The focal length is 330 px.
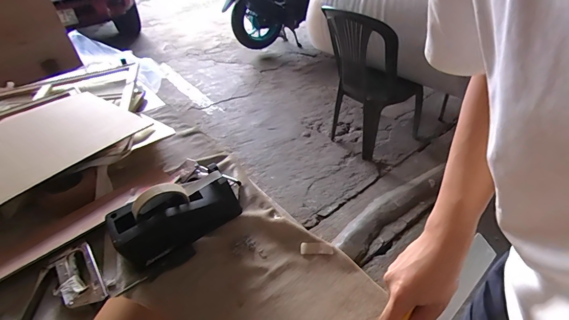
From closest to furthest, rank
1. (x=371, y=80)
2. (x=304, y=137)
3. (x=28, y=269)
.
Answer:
(x=28, y=269), (x=371, y=80), (x=304, y=137)

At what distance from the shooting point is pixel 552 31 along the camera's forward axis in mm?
184

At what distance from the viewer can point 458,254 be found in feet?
1.254

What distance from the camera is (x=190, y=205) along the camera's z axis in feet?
1.822

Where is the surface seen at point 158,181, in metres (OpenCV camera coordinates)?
(-0.263, 0.044, 0.696)

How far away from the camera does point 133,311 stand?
42.3cm

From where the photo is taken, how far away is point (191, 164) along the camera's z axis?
730mm

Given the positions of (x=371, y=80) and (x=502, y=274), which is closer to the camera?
(x=502, y=274)

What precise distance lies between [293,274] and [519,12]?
450 millimetres

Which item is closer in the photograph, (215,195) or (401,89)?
(215,195)

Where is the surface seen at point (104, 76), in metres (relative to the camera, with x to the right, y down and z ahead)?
(-0.635, -0.294, 1.179)

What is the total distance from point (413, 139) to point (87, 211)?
180.9 cm

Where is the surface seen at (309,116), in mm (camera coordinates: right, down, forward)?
(174, -302, 2336)

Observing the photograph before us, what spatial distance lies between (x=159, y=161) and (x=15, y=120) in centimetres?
42.9

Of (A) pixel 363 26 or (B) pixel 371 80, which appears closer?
(A) pixel 363 26

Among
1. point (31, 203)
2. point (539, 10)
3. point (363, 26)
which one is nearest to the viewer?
point (539, 10)

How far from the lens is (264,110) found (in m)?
2.477

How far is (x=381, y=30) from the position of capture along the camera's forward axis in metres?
1.529

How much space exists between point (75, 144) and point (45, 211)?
21.7 cm

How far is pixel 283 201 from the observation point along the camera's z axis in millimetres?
1720

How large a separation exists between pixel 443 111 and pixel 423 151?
1.240ft

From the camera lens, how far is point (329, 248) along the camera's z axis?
556mm

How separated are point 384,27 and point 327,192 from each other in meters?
0.841
